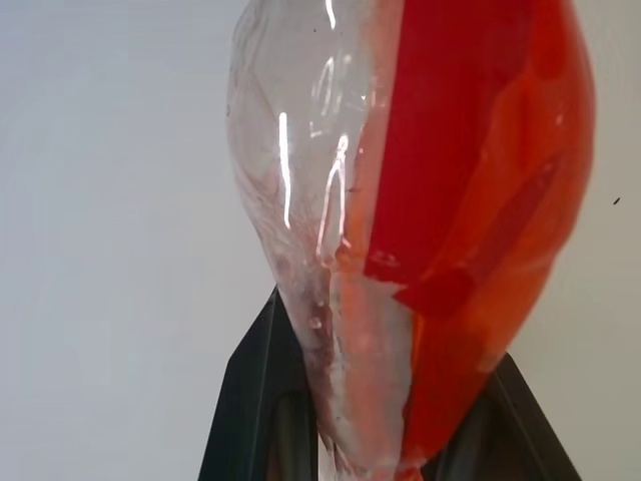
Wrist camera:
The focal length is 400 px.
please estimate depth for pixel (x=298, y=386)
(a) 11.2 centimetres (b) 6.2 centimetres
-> b
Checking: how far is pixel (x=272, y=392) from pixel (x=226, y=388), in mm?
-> 8 millimetres
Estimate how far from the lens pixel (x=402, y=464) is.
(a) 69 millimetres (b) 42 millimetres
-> a
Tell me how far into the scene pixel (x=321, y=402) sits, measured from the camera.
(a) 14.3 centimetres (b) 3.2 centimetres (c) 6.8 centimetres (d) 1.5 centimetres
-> c
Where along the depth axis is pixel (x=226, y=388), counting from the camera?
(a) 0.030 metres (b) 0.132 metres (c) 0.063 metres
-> c
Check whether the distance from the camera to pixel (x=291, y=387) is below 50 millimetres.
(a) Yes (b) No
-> b
